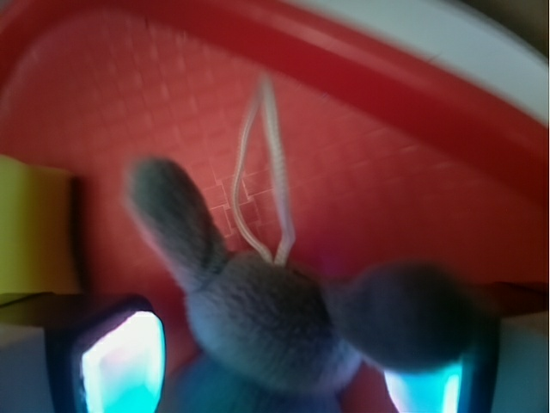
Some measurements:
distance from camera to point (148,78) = 9.1 cm
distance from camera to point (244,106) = 8.9 cm
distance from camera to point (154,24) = 9.2 cm
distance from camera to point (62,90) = 9.2 cm
